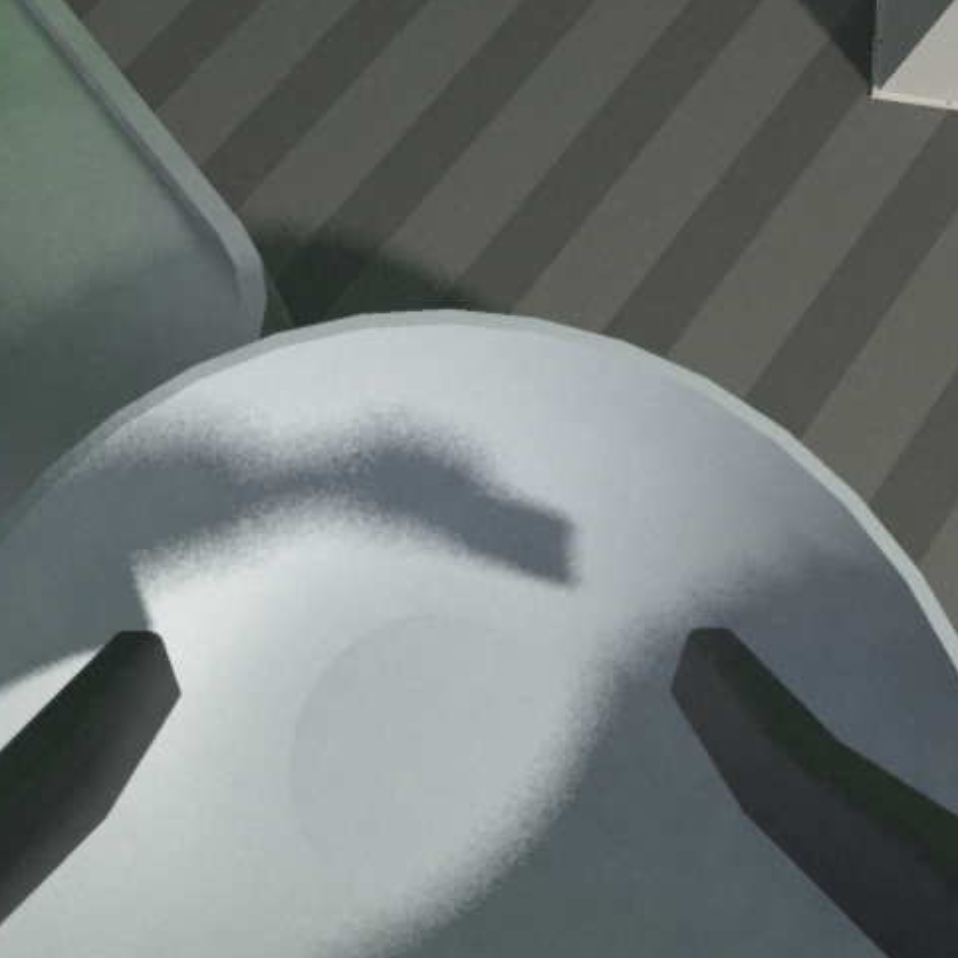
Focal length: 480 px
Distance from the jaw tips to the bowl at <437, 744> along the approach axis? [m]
Approx. 0.012 m
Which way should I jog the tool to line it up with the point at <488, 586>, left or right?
Right
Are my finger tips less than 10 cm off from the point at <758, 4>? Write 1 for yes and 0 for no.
0
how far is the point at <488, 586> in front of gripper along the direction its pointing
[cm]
Approx. 3.6 cm
